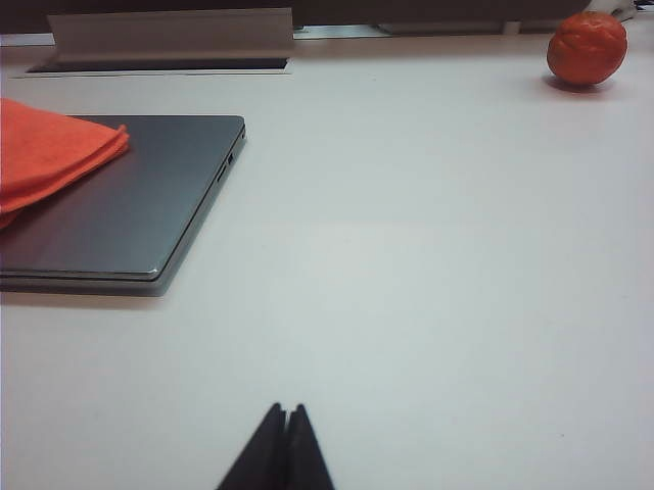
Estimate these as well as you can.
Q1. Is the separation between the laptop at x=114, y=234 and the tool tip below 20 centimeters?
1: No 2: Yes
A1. 1

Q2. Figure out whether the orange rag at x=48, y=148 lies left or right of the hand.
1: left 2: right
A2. 1

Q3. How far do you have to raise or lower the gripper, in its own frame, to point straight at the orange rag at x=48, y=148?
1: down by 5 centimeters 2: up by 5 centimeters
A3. 1

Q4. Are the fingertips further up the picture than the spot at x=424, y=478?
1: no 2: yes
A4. 2

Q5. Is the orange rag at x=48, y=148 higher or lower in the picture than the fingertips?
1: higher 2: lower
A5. 1

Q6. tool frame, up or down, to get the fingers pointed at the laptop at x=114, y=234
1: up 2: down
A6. 2

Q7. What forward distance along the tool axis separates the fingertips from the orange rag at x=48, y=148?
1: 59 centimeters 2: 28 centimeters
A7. 2

